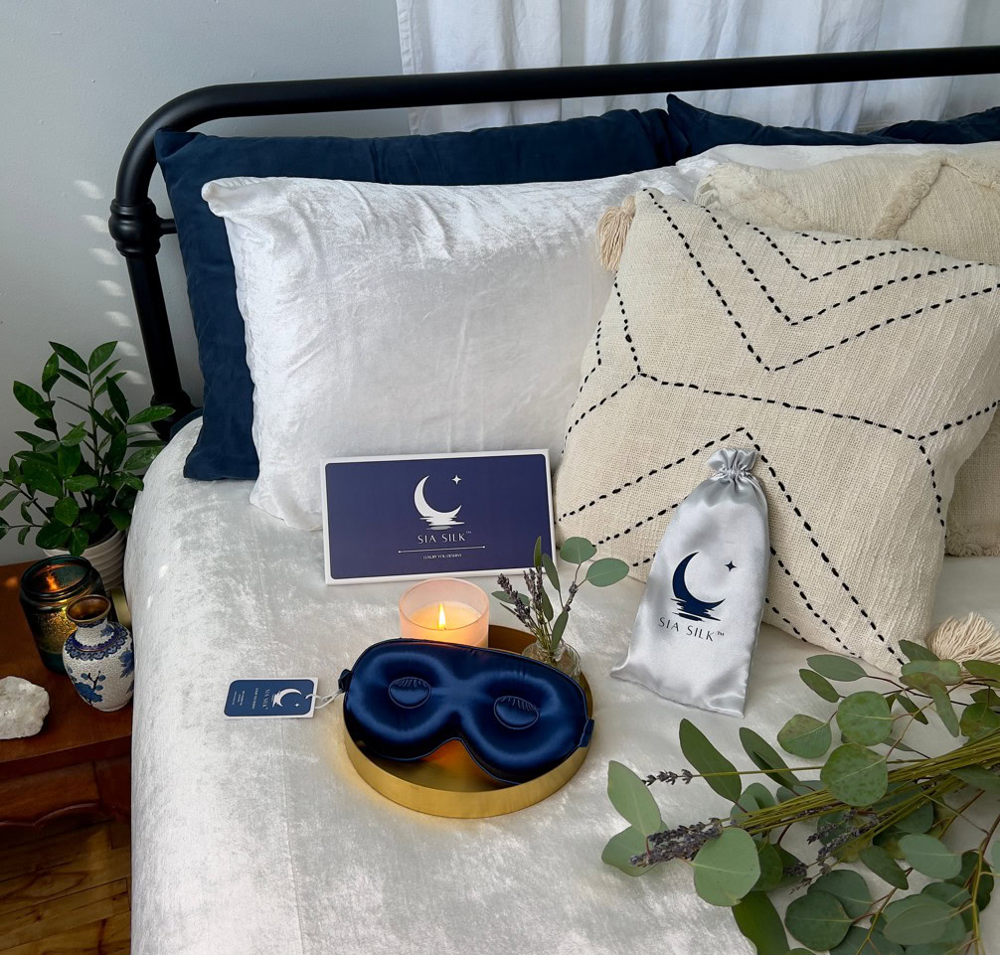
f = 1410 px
Figure out whether the glass candle jar at <54, 601> or point <361, 721> is nearer the camera.
Point <361, 721>

Figure out whether the gold round tray or the navy velvet pillow at <356, 165> is nearer the camera.
The gold round tray

Figure out whether point <48, 225> or the navy silk eye mask is nearer the camera.
The navy silk eye mask

If I'm looking through this camera, how far away is the white satin drawstring pouch?
About 1.27m

Depth of the white velvet pillow at <410, 318> from the viewer?
About 1.38m

